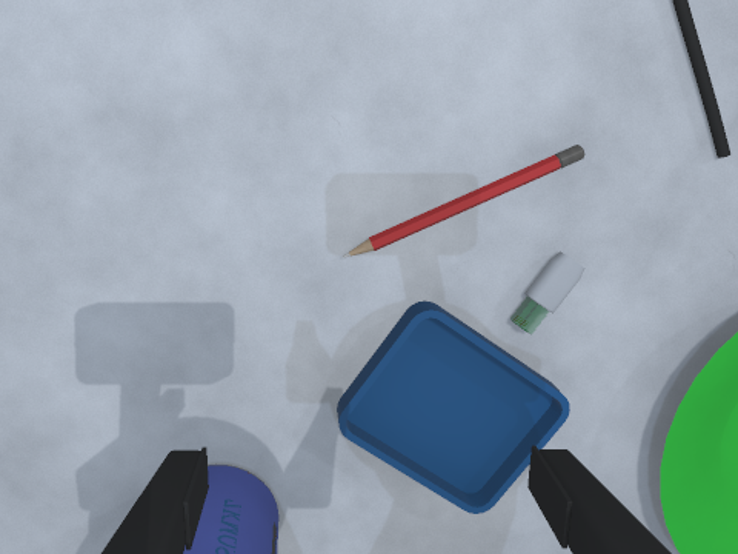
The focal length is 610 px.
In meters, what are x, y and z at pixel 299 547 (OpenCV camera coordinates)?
(-0.040, 0.155, 0.349)

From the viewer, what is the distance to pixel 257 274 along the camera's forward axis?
12.08 inches

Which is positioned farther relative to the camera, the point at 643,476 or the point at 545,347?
the point at 643,476

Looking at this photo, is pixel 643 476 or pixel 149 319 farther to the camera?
pixel 643 476

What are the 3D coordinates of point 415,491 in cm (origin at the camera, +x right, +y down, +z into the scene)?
(2.6, 12.1, 34.8)

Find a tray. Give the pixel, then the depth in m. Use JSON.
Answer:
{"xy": [451, 408], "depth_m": 0.334}

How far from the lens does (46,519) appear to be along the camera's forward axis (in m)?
0.327

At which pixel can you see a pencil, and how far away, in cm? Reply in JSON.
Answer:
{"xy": [471, 200], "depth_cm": 30.3}

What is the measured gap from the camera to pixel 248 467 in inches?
13.11

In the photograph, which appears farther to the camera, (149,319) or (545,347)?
(545,347)

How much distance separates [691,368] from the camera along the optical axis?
34.8cm

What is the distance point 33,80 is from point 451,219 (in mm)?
209

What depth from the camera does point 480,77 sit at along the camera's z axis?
0.970 feet

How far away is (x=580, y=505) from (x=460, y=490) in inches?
10.15

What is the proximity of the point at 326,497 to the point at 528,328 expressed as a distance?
0.475 feet

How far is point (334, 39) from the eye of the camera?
28.3 centimetres

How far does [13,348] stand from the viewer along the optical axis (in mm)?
301

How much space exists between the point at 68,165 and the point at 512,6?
0.222 meters

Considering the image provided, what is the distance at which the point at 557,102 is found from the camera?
0.994 feet

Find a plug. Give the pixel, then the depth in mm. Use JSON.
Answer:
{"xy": [548, 291], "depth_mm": 314}
